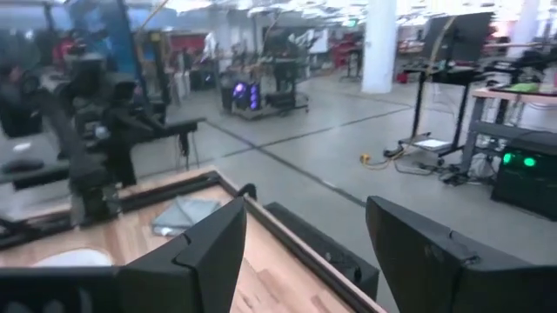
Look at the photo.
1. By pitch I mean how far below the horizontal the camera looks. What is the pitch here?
24°
